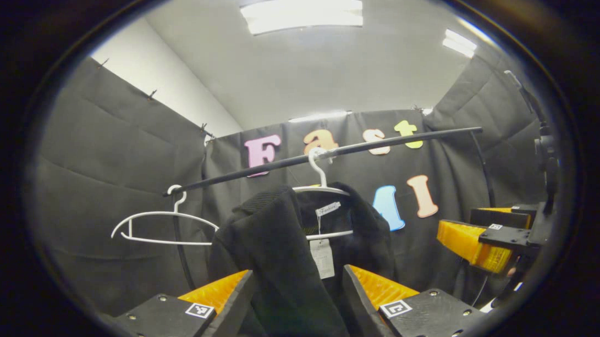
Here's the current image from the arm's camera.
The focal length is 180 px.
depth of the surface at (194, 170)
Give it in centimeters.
116.1 centimeters
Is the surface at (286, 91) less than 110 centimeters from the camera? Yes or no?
no
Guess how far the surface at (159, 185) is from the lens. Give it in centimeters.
79.8 centimeters
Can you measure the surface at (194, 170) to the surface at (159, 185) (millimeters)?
378 millimeters
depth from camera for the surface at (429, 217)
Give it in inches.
28.8 inches
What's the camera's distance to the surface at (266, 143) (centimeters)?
127.6 centimeters
